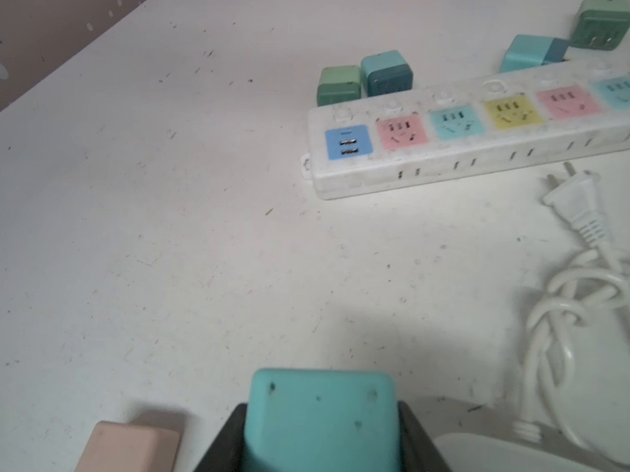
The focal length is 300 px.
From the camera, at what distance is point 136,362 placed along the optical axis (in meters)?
0.203

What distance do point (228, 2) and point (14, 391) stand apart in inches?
21.19

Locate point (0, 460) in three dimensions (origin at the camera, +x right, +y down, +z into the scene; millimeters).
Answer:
(-188, 126, 184)

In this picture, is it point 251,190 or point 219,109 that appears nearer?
point 251,190

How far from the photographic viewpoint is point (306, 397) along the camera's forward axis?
78 mm

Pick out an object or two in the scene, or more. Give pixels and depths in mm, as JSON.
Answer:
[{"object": "teal plug", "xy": [321, 445], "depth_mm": 73}]

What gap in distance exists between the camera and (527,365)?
157mm

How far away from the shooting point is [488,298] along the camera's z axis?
0.190 metres

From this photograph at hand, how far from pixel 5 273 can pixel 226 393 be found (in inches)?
9.05

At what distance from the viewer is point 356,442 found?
0.239 feet

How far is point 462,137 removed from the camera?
0.225m

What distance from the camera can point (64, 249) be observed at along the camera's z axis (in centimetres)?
26.8

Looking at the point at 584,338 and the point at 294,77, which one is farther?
the point at 294,77

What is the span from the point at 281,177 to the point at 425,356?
0.587 ft

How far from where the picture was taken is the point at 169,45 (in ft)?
1.470

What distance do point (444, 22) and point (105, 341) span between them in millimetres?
465

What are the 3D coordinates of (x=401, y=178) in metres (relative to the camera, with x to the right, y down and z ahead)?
(0.067, -0.041, 0.236)
